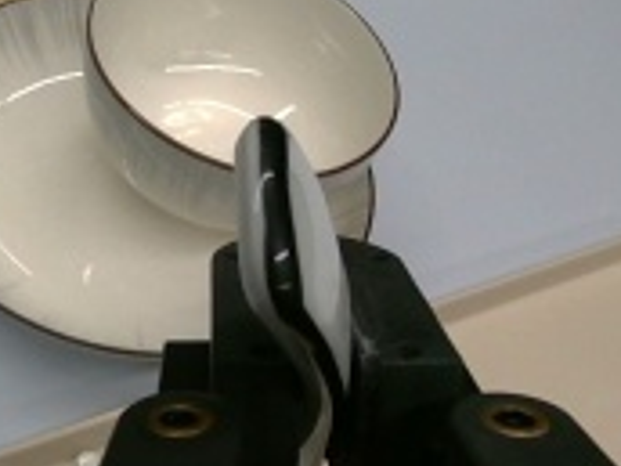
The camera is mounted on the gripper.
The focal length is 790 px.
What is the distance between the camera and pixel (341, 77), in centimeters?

32.0 centimeters or so.

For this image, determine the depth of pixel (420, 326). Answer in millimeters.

92 millimeters, roughly.

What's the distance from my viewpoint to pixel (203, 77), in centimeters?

The camera is 33.1 centimeters from pixel (203, 77).

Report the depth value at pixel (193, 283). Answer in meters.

Depth: 0.300 meters.

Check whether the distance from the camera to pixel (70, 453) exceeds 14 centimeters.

yes

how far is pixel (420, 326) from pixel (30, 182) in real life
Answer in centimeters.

That's roughly 24.8 centimeters.

